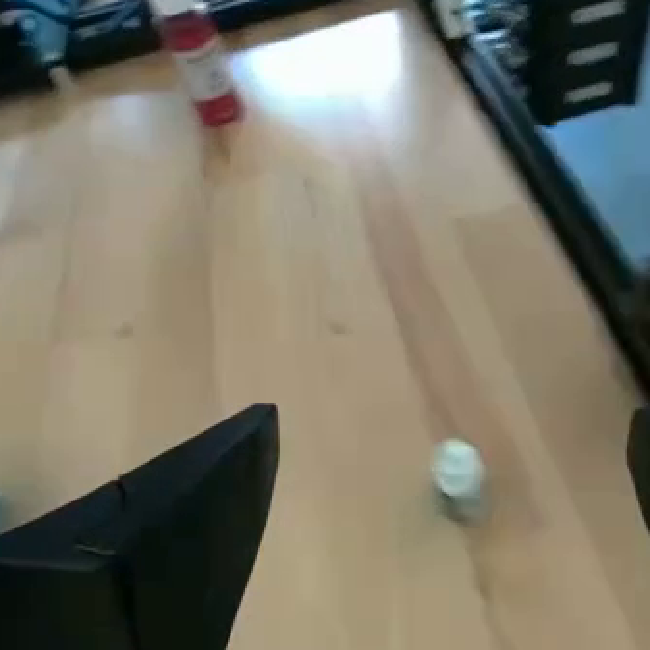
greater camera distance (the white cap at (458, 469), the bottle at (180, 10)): the bottle
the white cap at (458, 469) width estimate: 1.8 centimetres
